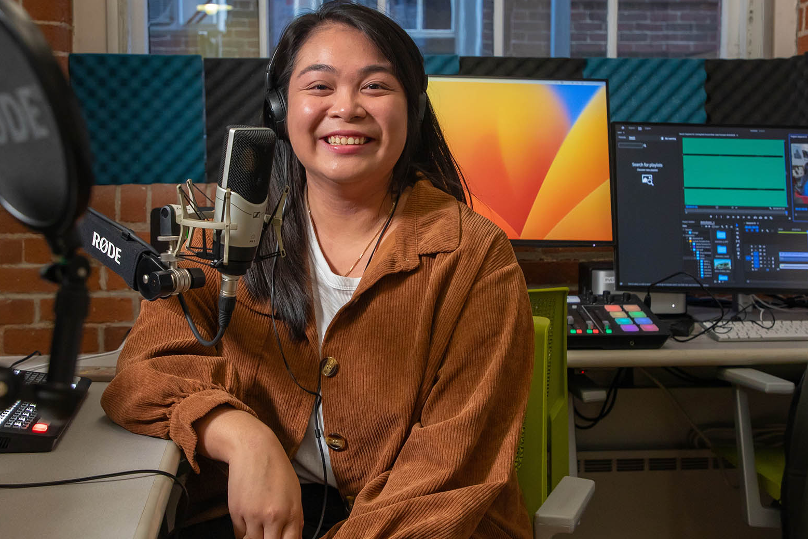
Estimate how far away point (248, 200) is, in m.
0.93
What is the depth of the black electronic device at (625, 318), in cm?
166.4
